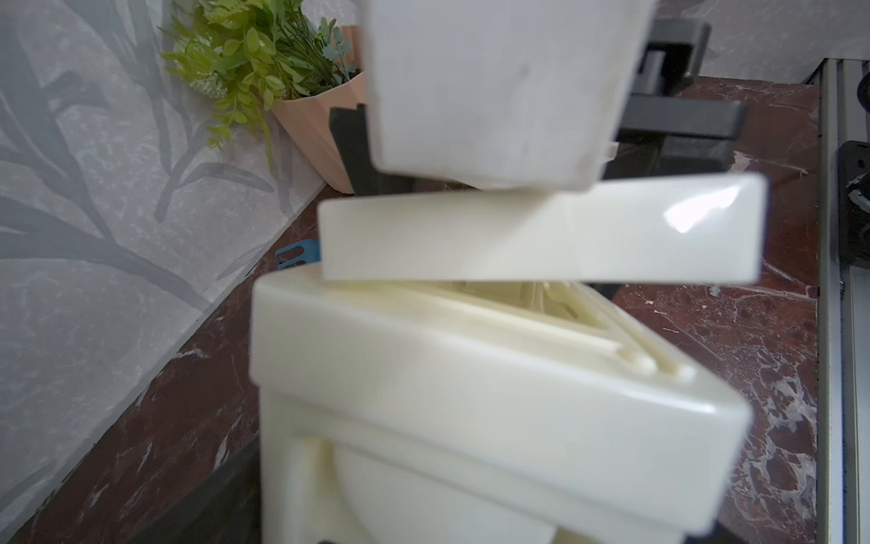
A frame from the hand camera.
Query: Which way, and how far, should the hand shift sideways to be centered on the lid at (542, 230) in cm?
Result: right: 1.9 centimeters
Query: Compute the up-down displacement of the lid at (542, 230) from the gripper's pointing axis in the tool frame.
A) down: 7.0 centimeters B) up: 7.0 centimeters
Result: B)
